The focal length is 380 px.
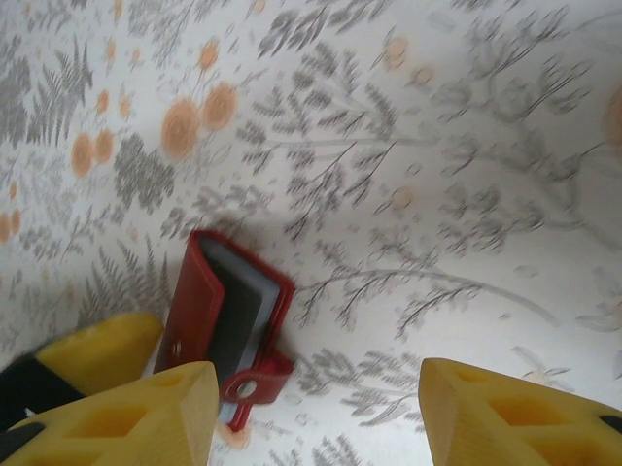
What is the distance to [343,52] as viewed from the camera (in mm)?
190

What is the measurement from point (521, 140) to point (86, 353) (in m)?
0.23

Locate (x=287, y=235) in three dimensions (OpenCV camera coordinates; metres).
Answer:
(-0.015, 0.002, 0.210)

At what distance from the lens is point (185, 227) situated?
261 millimetres

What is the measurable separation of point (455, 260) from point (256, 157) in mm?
127

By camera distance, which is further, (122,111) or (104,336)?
(122,111)

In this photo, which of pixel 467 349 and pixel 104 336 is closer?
pixel 467 349

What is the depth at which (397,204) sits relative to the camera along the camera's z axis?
17.3 centimetres

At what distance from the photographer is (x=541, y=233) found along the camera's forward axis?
0.460 feet

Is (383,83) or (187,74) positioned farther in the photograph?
(187,74)

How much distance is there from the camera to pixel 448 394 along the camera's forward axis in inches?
2.97

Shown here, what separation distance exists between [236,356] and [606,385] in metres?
0.15

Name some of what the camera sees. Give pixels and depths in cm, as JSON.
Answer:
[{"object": "card holder", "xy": [225, 316], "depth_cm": 19.4}]

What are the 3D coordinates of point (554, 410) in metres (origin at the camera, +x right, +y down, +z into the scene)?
(0.042, 0.031, 0.066)

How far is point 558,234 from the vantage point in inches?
5.41

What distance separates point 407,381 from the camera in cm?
16.9

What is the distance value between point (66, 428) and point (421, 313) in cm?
13.7

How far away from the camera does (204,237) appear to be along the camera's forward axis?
22.5 centimetres
